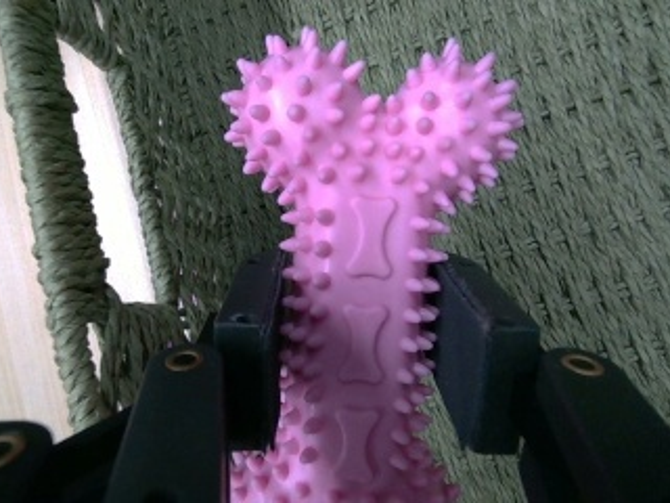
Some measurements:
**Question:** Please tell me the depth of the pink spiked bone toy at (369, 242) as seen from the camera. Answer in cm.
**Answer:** Its depth is about 8.3 cm.

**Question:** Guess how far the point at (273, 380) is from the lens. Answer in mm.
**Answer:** Depth: 76 mm.

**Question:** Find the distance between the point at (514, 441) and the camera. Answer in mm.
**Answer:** Looks like 75 mm.

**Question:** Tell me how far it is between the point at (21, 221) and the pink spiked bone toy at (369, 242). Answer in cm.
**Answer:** I'd say 23.2 cm.

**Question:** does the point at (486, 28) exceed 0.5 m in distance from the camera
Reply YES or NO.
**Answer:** NO

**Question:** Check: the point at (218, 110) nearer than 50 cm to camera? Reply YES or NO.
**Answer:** YES

